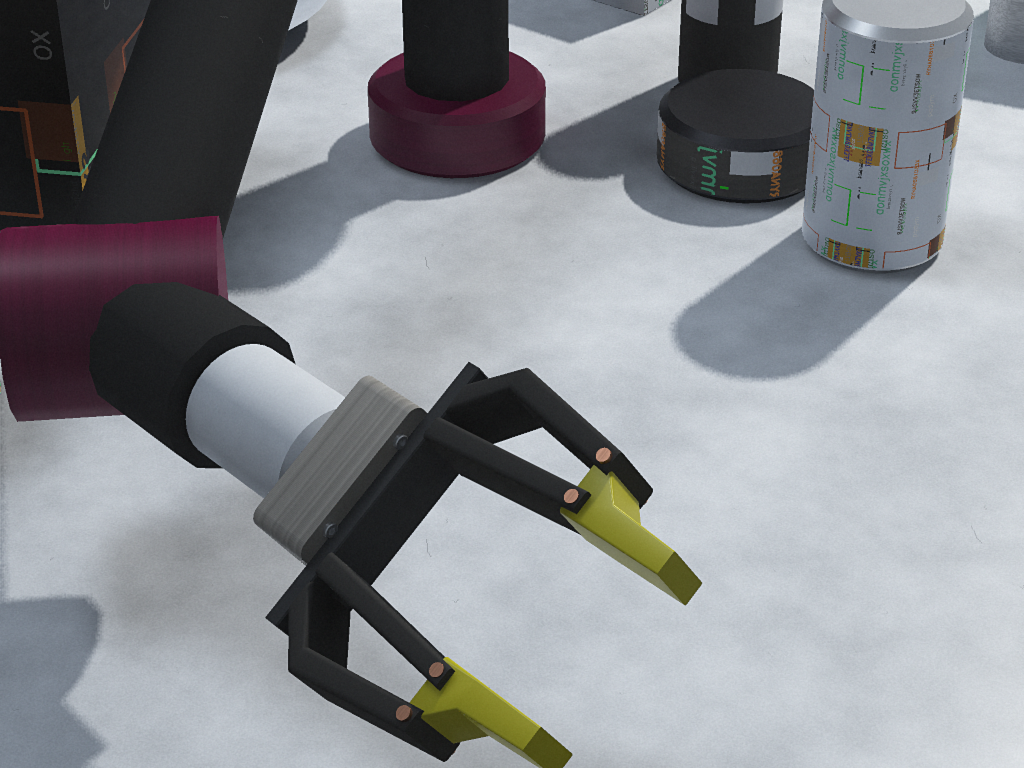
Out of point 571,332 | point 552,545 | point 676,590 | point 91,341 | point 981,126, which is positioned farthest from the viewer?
point 981,126

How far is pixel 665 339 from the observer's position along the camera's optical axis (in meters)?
0.89

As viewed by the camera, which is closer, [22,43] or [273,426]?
[273,426]

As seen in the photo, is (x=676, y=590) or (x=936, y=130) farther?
(x=936, y=130)

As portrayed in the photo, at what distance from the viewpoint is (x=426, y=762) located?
681mm

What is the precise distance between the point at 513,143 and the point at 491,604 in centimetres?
33.1

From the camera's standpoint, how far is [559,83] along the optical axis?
3.616ft

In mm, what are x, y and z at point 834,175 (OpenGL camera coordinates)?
(145, 94, -918)

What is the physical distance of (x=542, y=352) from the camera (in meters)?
0.89

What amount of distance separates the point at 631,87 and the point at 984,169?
0.642 feet

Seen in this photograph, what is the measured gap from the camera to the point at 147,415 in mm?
670

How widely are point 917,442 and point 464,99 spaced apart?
12.07 inches

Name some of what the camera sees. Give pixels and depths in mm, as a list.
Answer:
- can [736,135]: 976 mm

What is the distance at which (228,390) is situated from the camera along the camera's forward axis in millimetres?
651

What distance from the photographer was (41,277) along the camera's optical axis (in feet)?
2.26

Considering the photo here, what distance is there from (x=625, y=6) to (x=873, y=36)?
1.071 ft

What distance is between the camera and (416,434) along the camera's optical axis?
0.62 m

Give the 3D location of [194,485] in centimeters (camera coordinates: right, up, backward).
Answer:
(-12.6, -4.0, -80.7)
